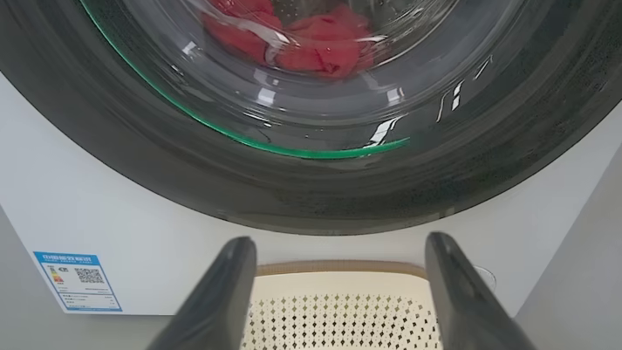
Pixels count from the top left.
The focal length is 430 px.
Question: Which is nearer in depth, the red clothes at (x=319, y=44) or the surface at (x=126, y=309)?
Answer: red clothes at (x=319, y=44)

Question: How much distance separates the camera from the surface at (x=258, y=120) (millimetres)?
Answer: 367

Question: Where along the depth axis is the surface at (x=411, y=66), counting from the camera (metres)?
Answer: 0.39

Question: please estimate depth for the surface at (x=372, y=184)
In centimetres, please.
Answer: 37

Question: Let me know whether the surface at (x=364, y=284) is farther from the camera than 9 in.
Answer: Yep.

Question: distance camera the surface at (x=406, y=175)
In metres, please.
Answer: 0.36

